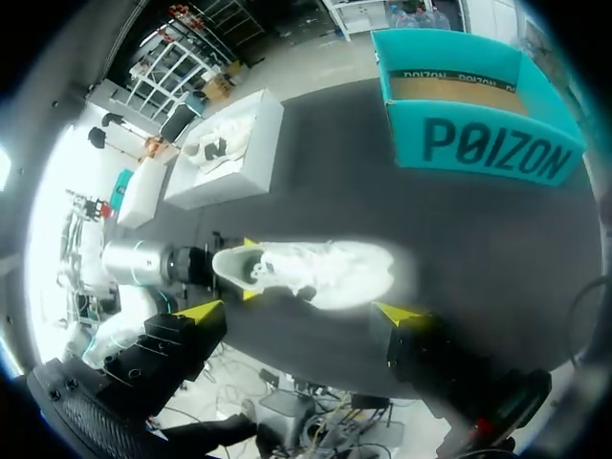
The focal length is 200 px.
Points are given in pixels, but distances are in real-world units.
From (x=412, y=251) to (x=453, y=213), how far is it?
9.9 centimetres

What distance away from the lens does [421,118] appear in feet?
0.649

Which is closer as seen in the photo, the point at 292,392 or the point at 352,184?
the point at 352,184

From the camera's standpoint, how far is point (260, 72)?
2.264 metres

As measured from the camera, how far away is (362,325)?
11.54 inches

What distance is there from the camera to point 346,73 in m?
1.492

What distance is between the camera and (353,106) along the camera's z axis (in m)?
0.411

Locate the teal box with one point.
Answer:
(479, 144)

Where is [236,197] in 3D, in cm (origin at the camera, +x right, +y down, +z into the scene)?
(-16.2, -8.5, 49.7)

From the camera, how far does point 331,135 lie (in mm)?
419

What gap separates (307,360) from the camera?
317mm

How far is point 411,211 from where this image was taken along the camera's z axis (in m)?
0.301

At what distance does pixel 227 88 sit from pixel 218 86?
17.6 cm

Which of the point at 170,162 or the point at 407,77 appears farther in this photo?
the point at 170,162

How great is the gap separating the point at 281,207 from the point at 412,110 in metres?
0.317

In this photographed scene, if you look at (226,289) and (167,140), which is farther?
(167,140)

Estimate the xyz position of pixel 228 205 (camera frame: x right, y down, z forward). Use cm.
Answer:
(-19.5, -6.9, 52.2)

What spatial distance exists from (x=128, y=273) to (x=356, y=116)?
618 mm
